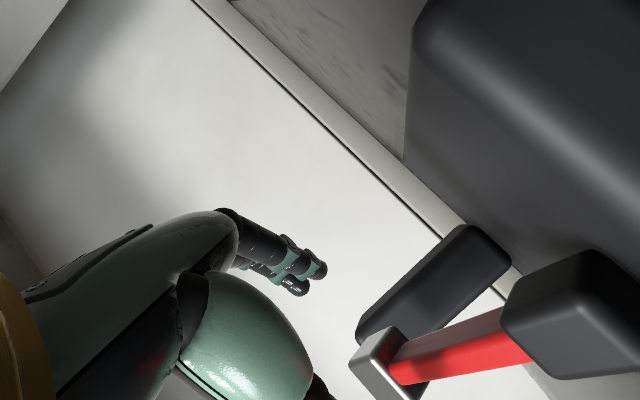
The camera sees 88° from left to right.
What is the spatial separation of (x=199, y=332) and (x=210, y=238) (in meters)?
0.029

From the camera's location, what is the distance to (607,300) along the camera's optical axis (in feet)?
0.209

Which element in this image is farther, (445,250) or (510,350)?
(445,250)

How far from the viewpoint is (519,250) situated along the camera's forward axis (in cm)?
14.2

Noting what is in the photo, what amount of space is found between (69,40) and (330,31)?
85.4cm

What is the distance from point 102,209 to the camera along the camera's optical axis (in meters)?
0.745

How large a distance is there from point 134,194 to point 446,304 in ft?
2.398

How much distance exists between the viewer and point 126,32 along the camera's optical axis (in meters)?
0.750

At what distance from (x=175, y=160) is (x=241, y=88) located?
8.18 inches

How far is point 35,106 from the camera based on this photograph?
0.803 m

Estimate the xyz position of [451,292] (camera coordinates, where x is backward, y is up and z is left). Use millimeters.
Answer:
(-173, -48, -68)

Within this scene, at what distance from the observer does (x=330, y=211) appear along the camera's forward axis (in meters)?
0.623

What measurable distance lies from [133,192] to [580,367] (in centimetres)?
80.6

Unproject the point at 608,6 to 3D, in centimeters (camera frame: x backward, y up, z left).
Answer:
(-5.3, 3.1, -4.6)

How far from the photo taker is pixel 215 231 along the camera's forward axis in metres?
0.097

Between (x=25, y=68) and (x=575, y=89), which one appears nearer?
(x=575, y=89)

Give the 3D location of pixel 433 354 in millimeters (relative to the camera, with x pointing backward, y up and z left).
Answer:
(-108, -50, -37)

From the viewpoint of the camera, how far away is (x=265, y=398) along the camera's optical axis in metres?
0.073

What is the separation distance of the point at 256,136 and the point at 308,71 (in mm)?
203

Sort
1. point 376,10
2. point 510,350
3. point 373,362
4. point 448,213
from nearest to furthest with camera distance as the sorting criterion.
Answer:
point 510,350 < point 373,362 < point 376,10 < point 448,213

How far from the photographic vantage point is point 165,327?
0.063 metres

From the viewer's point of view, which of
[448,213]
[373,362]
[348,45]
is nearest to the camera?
[373,362]

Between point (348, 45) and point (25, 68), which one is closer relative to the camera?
point (348, 45)
